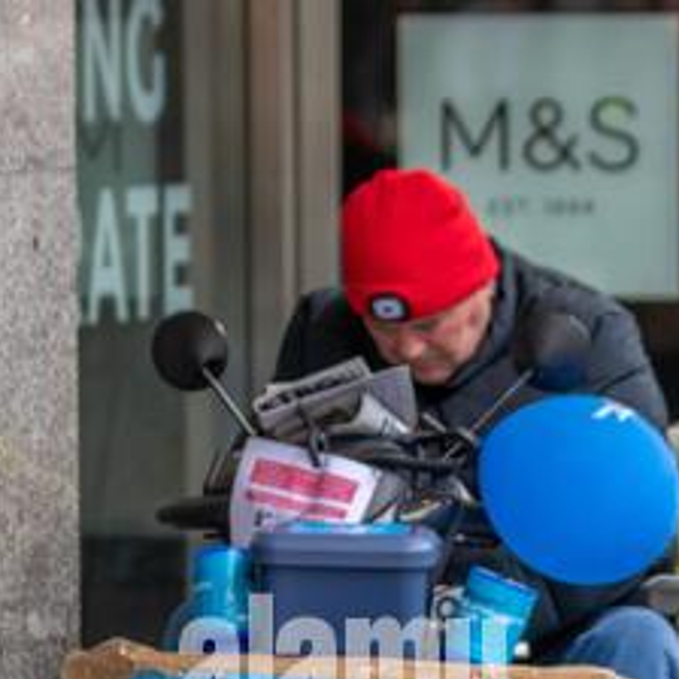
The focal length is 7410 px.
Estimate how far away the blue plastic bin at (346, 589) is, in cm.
1235.2
